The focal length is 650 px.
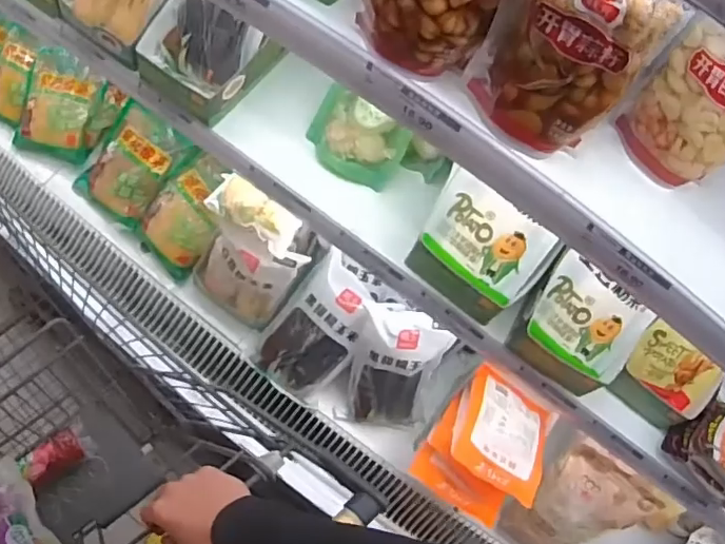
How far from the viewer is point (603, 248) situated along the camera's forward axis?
0.556m

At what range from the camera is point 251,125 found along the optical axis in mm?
846

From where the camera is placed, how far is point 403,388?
1.042 metres

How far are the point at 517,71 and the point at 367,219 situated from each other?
1.231 ft

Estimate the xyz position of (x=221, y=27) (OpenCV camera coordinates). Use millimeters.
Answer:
(-178, -319, 789)

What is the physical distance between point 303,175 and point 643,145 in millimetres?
445

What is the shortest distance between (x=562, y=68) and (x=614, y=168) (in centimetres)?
14.2

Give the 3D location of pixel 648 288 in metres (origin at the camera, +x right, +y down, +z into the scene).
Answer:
(0.263, 0.023, 0.552)

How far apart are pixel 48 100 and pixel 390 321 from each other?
761 mm

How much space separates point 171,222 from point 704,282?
2.794 ft

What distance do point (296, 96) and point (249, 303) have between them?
357mm

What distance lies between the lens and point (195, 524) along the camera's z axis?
57.3cm

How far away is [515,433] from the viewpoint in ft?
3.223

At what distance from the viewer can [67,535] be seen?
71.7cm

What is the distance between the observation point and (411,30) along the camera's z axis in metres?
0.514

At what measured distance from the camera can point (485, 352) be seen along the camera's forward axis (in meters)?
0.840

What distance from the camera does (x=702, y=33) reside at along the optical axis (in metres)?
0.471

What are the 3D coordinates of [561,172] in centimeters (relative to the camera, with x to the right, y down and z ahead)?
(18.0, -8.2, 55.6)
